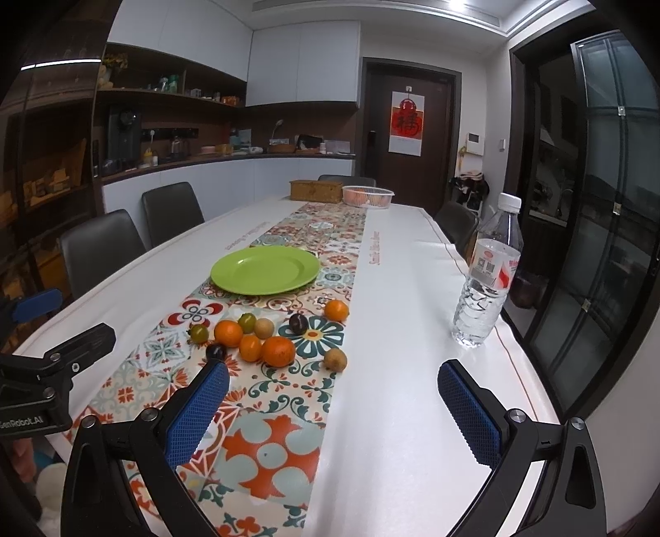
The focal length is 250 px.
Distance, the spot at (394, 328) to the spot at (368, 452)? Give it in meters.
~0.204 m
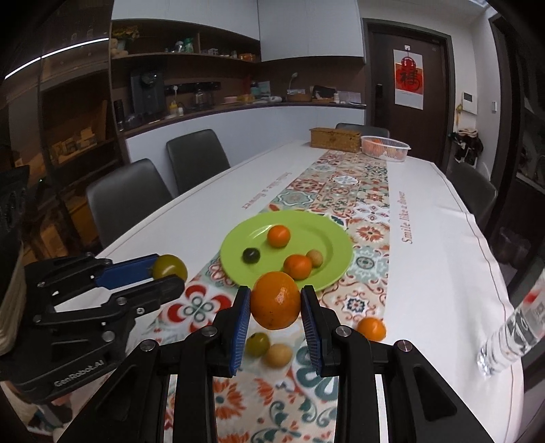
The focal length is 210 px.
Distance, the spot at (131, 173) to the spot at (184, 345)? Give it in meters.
~0.953 m
